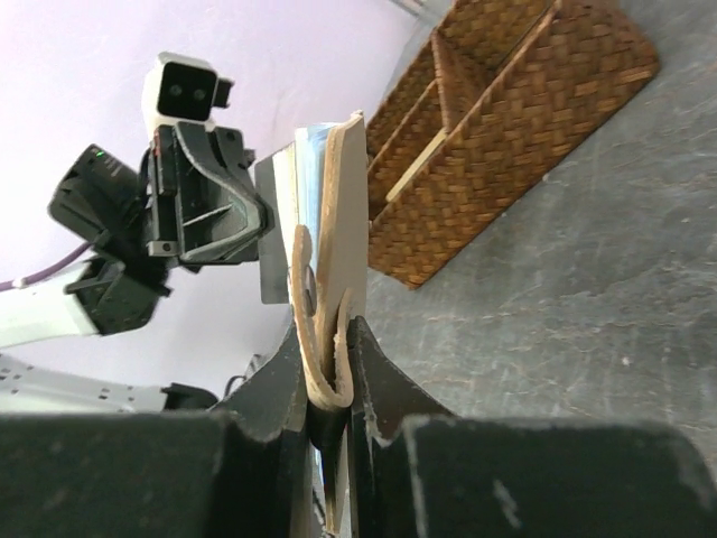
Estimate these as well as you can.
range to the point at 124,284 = 404 millimeters
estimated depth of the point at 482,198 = 372 millimeters
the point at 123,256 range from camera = 403 millimeters
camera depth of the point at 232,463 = 32 millimeters
